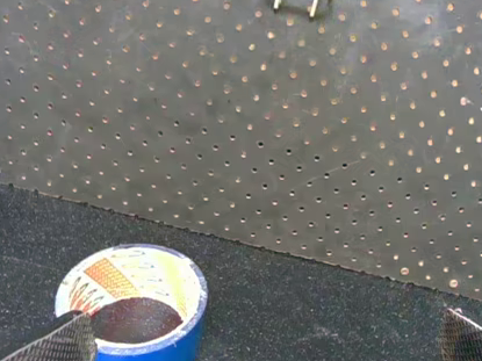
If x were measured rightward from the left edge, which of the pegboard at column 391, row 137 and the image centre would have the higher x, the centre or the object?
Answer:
the object
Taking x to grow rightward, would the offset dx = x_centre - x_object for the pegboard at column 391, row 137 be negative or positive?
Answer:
negative
